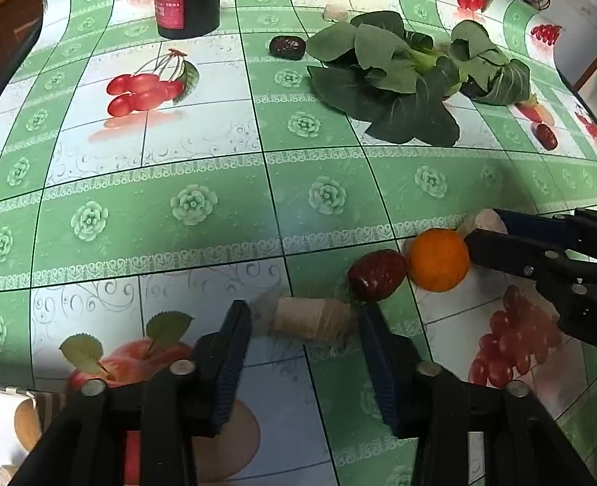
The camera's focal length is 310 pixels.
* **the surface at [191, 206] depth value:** 0.145 meters
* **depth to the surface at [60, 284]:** 0.119 meters
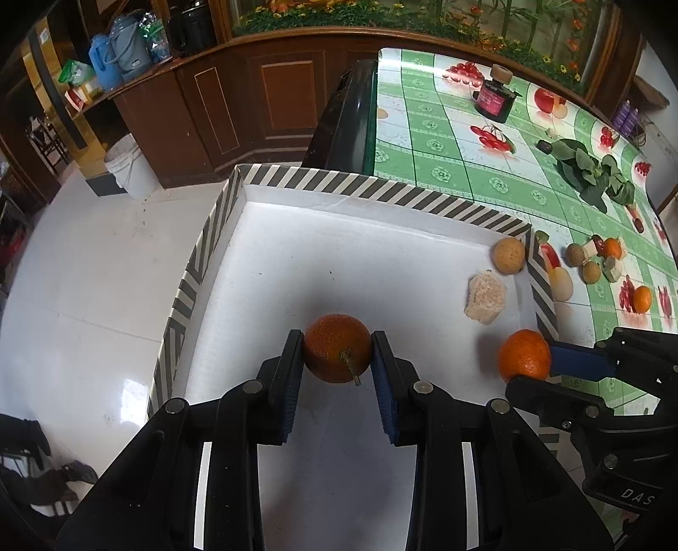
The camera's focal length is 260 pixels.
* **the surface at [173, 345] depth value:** 0.108 meters
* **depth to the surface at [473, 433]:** 0.062 meters
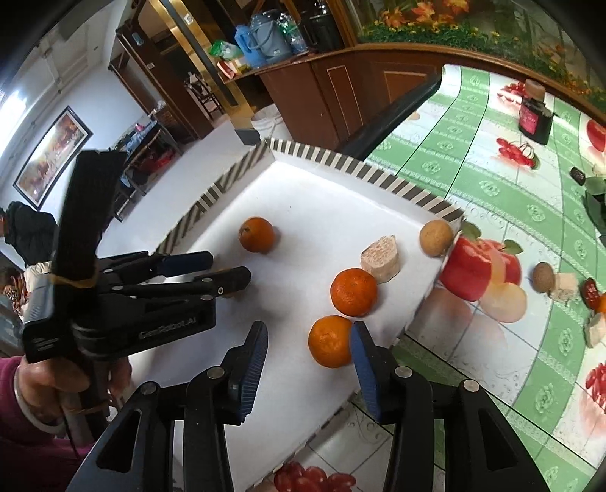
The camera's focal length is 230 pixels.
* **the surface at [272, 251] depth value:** 0.208 meters
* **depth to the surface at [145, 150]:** 2.568 meters
